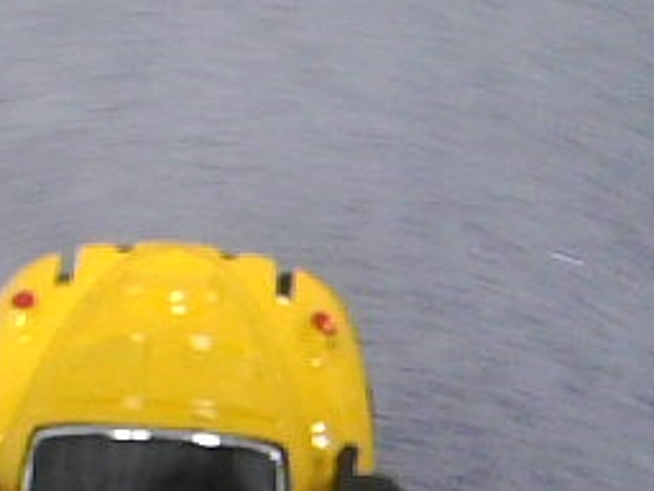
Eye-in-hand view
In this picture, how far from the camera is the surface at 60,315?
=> Around 12.5 cm.
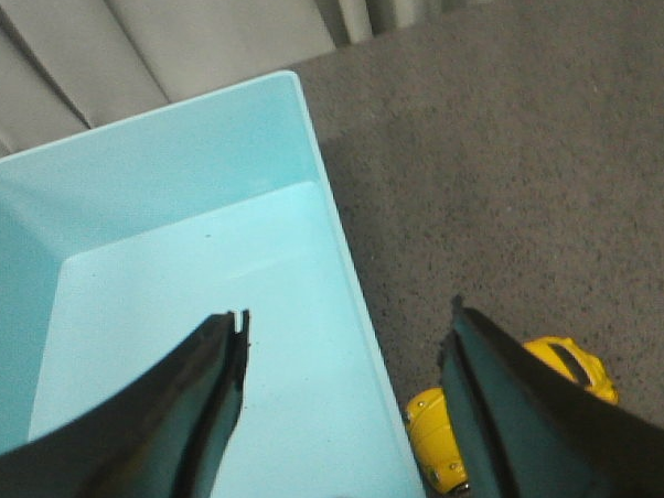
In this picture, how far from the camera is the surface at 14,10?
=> Around 47.6 cm.
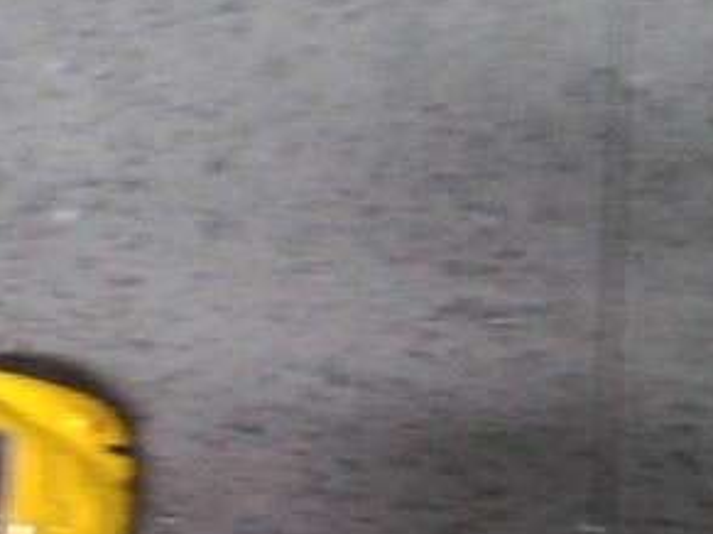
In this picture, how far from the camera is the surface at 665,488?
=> Around 22.8 cm.
